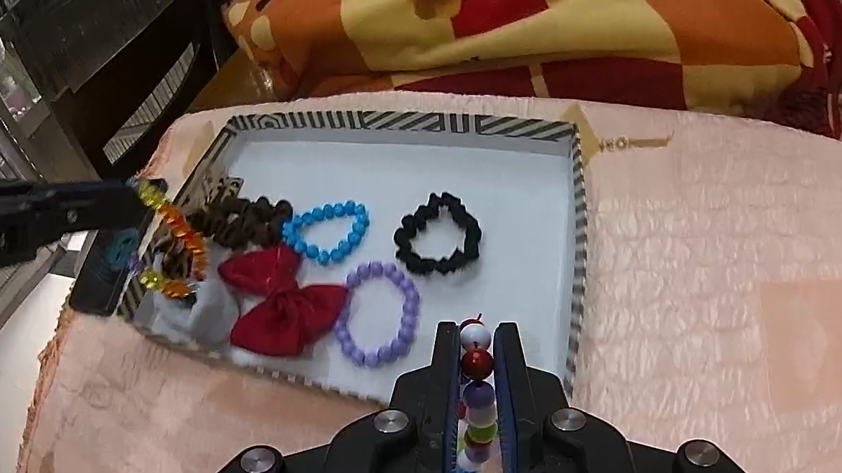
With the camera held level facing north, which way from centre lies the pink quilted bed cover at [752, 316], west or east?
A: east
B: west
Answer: A
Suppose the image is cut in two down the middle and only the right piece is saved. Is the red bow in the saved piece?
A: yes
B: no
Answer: B
